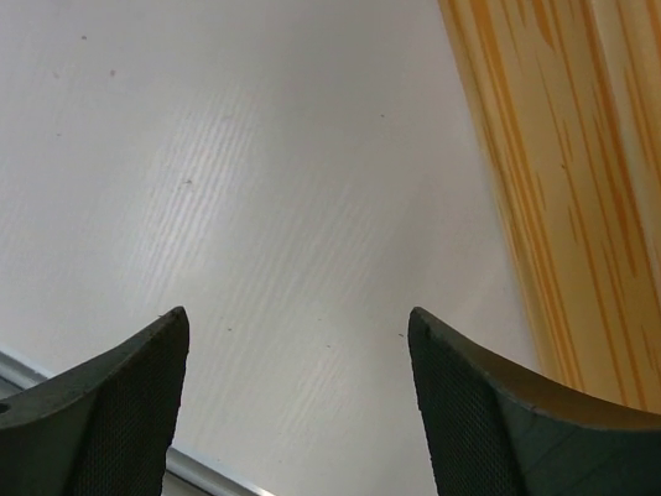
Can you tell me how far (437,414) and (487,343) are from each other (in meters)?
0.196

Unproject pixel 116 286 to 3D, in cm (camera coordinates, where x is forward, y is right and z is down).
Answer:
(31.5, -14.3, 2.6)

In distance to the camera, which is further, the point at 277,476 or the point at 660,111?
the point at 277,476

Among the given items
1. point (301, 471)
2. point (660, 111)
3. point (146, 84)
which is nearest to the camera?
point (660, 111)

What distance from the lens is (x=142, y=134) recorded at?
29.9cm

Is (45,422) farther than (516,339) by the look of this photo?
No

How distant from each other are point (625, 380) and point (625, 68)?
17.1 cm

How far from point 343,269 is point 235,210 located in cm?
7.6

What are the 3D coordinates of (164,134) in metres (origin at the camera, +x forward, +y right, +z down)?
(0.298, -0.104, -0.071)

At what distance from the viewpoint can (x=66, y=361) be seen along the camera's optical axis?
326mm

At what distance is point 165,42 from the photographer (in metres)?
0.290

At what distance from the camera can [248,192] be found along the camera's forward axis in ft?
0.979

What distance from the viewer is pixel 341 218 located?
11.66 inches

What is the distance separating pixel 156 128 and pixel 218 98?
0.044 meters

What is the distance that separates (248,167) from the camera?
0.296 metres

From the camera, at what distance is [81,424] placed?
0.072m

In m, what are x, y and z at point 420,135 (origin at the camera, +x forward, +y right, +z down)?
(0.286, 0.052, -0.066)

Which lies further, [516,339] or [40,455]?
[516,339]

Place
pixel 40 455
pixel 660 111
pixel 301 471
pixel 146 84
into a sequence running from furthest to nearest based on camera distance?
pixel 301 471
pixel 146 84
pixel 660 111
pixel 40 455

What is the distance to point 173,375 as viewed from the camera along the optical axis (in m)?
0.126

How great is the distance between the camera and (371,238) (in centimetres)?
29.6

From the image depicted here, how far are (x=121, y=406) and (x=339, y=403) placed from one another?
0.240 m

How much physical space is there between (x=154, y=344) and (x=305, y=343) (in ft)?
0.669
